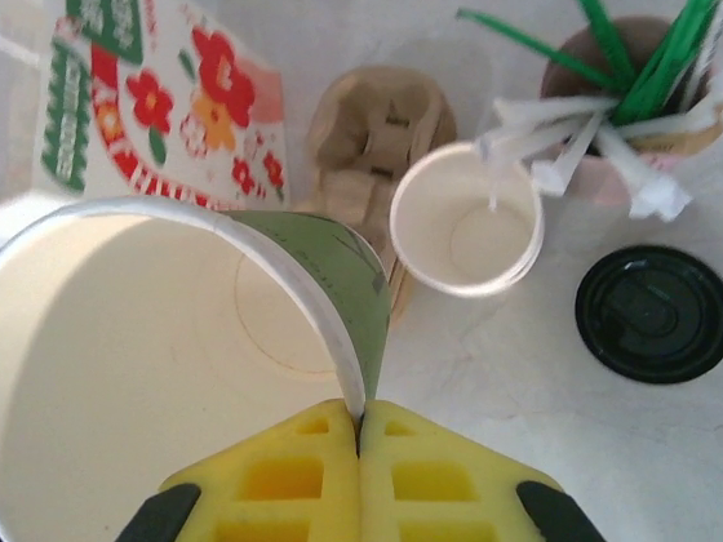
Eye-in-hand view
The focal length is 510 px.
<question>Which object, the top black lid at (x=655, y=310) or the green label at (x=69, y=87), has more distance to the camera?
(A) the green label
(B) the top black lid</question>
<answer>(B) the top black lid</answer>
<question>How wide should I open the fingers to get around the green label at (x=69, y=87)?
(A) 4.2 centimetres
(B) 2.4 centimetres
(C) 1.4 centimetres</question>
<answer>(B) 2.4 centimetres</answer>
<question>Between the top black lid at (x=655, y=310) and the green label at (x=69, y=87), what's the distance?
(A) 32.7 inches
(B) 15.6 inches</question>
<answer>(B) 15.6 inches</answer>
